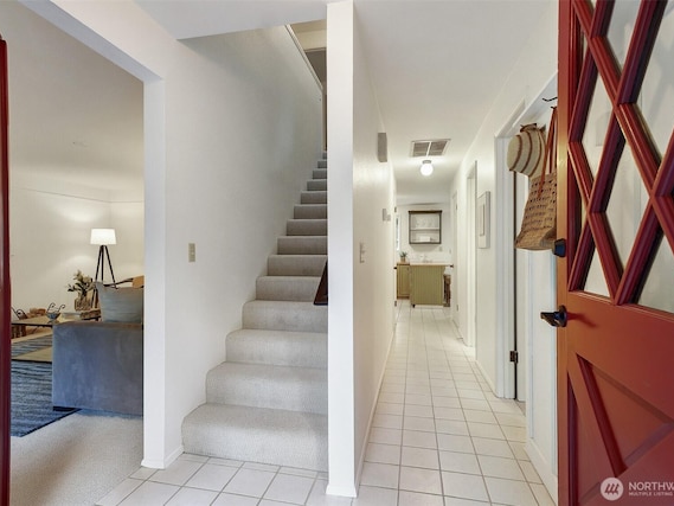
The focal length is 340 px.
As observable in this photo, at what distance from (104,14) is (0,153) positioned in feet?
2.53

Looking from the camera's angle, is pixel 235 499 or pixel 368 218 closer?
pixel 235 499

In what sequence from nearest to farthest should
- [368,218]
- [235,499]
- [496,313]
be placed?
[235,499], [368,218], [496,313]

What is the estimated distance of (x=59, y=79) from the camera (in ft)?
8.36

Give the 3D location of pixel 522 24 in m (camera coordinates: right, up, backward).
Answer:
(0.94, 1.15, -1.75)

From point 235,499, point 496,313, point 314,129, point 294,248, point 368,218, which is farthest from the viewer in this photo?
point 314,129

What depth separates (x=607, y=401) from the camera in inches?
34.0

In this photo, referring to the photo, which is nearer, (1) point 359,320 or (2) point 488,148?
(1) point 359,320

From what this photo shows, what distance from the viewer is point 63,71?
243cm

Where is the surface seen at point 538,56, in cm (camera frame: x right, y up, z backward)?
(102, 100, -176)

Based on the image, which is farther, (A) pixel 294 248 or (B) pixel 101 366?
(A) pixel 294 248

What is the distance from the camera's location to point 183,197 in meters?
1.90

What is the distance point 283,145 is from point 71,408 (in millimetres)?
2881

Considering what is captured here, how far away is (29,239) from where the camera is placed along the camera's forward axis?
5.29m

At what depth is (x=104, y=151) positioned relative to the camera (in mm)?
4398

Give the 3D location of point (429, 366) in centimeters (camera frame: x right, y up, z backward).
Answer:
(92, -114, -345)

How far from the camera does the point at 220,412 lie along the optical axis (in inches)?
78.4

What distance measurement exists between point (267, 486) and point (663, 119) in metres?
1.98

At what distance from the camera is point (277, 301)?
277 centimetres

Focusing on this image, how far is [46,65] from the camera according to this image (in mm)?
2338

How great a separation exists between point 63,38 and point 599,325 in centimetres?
300

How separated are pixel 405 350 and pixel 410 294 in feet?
10.8

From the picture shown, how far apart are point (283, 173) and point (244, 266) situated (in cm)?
131
